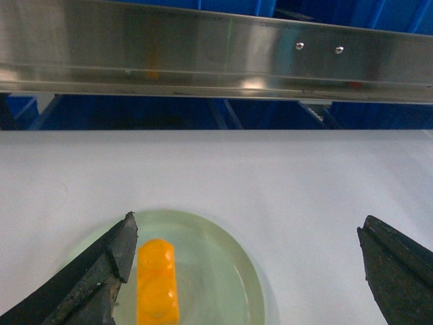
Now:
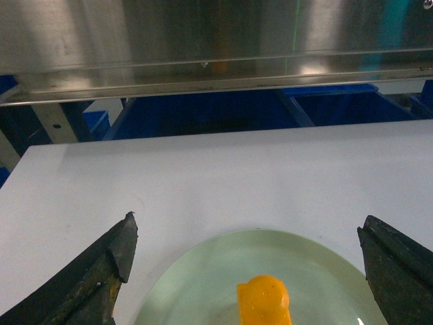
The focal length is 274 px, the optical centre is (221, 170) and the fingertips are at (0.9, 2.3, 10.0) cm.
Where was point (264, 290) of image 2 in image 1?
[154, 247]
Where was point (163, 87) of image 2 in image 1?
[93, 86]
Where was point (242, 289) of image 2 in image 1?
[139, 249]
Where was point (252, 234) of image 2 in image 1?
[157, 213]
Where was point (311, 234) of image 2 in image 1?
[208, 215]
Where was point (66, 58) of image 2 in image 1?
out of view
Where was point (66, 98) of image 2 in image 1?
out of view
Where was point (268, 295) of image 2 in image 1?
[157, 251]
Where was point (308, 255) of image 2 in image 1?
[201, 229]
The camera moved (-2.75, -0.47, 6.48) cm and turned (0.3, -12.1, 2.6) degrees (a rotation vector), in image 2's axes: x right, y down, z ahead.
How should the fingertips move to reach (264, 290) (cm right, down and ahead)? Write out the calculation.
Match in image 1: (154, 247)
Lens distortion: small
Corrected for the turn = (154, 247) rotated by (-0.3, 12.1, -2.6) degrees = (217, 248)
Disparity in x = 217 − 264 = -47 px
Pixels from centre = 217 − 221 = -4 px
Depth = (focal length × move right − pixels from centre × move ahead) ÷ disparity = (274 × (-2.75) − (-4) × 6.48) ÷ (-47) = (-753.5 − (-25.92)) ÷ (-47) = -727.58 ÷ (-47) = 15.5 cm
Right of the camera = (x − centre x) × depth ÷ focal length = (264 − 221) × 15.5 ÷ 274 = 2.4 cm
Down from the camera = (y − centre y) × depth ÷ focal length = (290 − 170) × 15.5 ÷ 274 = 6.8 cm
Offset = (right, down, depth) − fingertips = (2.4, 6.8, 15.5) − (0.9, 2.3, 10.0) = (1.5, 4.5, 5.5) cm
If I closed now, would that point be between the fingertips? no
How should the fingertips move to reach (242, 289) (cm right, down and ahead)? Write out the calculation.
Match in image 1: (139, 249)
Lens distortion: small
Corrected for the turn = (139, 249) rotated by (-0.3, 12.1, -2.6) degrees = (203, 250)
Disparity in x = 203 − 242 = -39 px
Pixels from centre = 203 − 221 = -18 px
Depth = (focal length × move right − pixels from centre × move ahead) ÷ disparity = (274 × (-2.75) − (-18) × 6.48) ÷ (-39) = (-753.5 − (-116.64)) ÷ (-39) = -636.86 ÷ (-39) = 16.3 cm
Right of the camera = (x − centre x) × depth ÷ focal length = (242 − 221) × 16.3 ÷ 274 = 1.2 cm
Down from the camera = (y − centre y) × depth ÷ focal length = (289 − 170) × 16.3 ÷ 274 = 7.1 cm
Offset = (right, down, depth) − fingertips = (1.2, 7.1, 16.3) − (0.9, 2.3, 10.0) = (0.3, 4.8, 6.3) cm
If I closed now, would that point be between the fingertips? no
